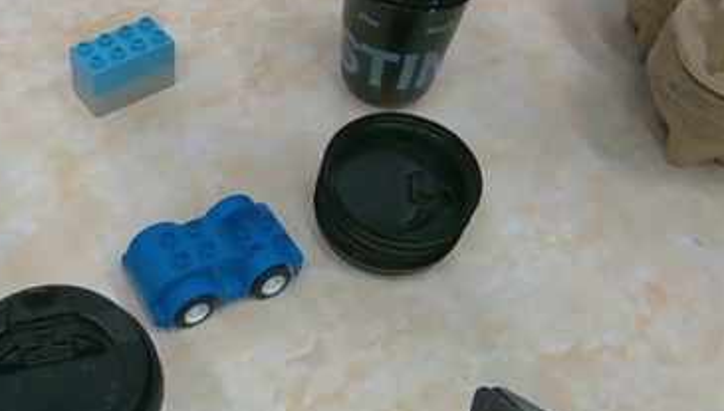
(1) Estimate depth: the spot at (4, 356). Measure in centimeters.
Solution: Its depth is about 33.1 centimeters.
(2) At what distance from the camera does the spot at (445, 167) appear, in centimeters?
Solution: Maybe 52.7 centimeters.
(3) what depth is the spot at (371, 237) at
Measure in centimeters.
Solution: About 48.8 centimeters.
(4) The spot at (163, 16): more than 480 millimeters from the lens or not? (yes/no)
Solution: Yes.
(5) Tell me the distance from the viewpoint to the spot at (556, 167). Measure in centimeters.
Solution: 60.7 centimeters from the camera.
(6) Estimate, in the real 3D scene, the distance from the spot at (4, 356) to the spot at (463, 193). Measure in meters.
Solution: Somewhere around 0.284 meters.
